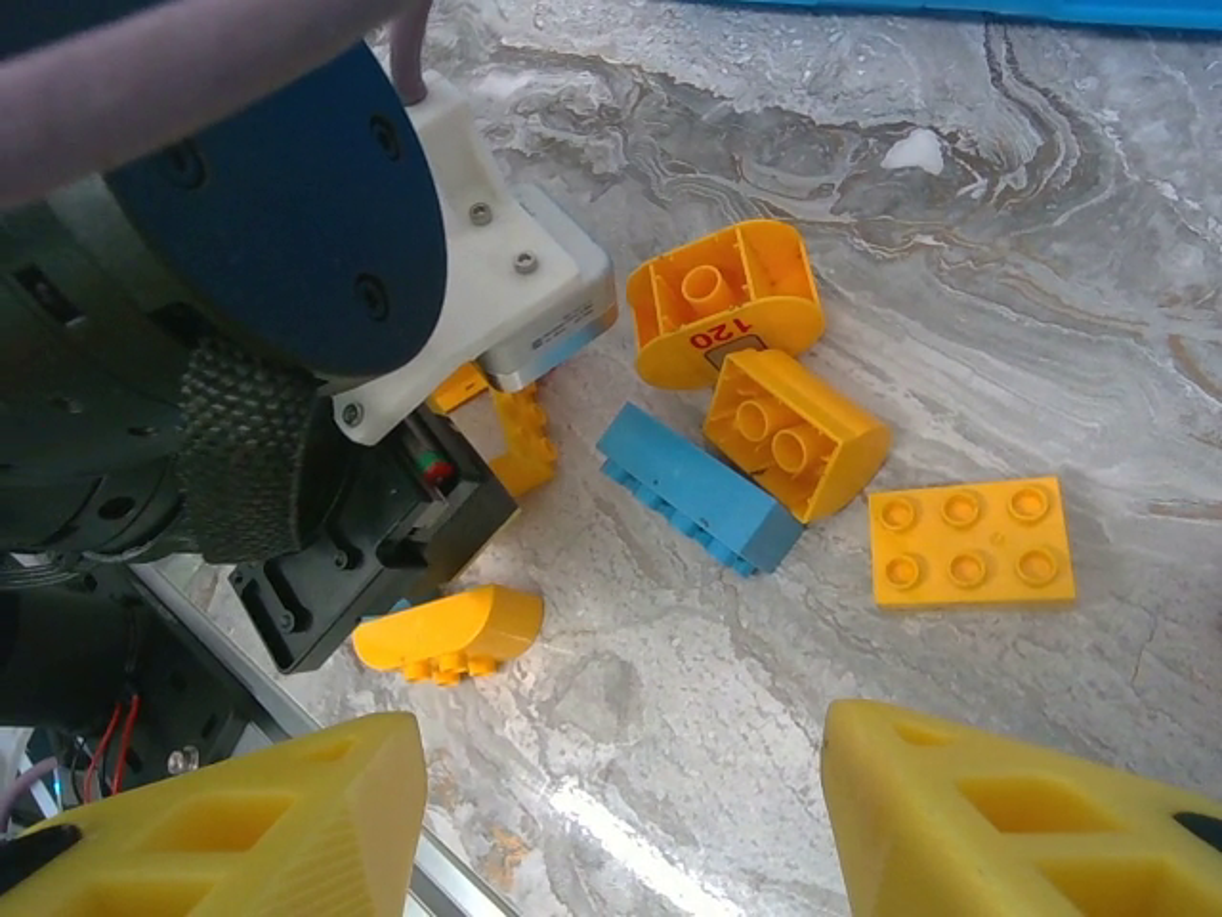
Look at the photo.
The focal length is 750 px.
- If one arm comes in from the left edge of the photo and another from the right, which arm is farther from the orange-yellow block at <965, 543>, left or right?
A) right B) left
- B)
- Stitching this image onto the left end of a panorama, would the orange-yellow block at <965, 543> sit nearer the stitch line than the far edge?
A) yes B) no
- A)
